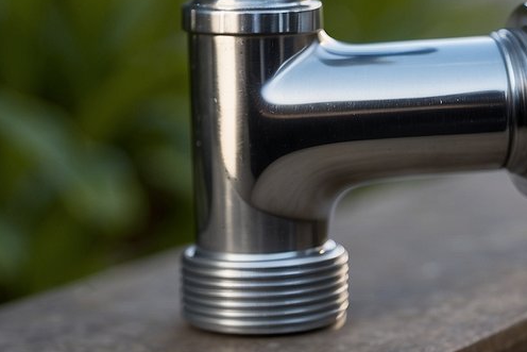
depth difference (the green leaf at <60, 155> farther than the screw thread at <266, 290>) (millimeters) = 62
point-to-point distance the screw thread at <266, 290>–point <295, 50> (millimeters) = 41
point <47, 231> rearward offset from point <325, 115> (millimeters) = 110
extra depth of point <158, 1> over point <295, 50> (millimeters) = 136
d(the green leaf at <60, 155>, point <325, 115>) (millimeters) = 91
